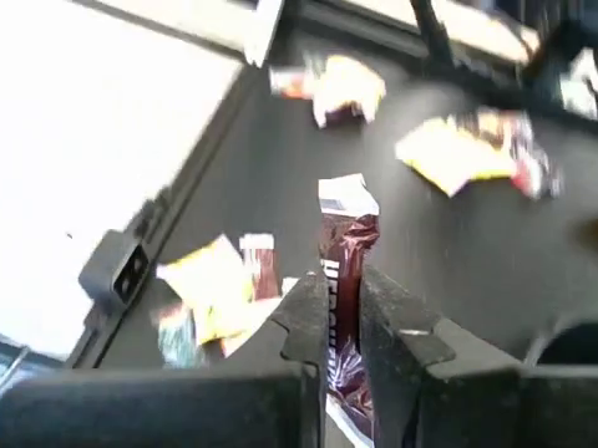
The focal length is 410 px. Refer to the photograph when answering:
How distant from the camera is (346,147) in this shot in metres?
0.453

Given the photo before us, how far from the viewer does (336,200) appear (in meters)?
0.110

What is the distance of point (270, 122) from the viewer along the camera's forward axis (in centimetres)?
45.1

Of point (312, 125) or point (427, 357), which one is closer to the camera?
point (427, 357)

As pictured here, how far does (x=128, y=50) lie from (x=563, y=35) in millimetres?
521

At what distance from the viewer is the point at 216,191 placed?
393 millimetres

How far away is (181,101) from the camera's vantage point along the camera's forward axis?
446 millimetres

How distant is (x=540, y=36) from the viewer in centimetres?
51.5

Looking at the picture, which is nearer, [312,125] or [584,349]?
[584,349]

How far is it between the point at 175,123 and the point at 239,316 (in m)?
0.227

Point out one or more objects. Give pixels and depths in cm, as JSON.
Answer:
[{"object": "dark brown candy", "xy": [341, 299], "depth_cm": 10.2}]

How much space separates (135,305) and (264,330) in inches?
11.16

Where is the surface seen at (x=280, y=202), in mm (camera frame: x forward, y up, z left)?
(400, 21, 18)

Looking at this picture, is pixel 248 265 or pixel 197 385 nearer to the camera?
pixel 197 385

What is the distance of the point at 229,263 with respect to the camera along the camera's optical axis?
34.2 cm

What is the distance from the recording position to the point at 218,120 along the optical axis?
17.27 inches

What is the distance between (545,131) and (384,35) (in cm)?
25.3

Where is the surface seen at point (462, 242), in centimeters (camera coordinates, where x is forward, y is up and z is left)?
(41.7, -1.9, -17.0)
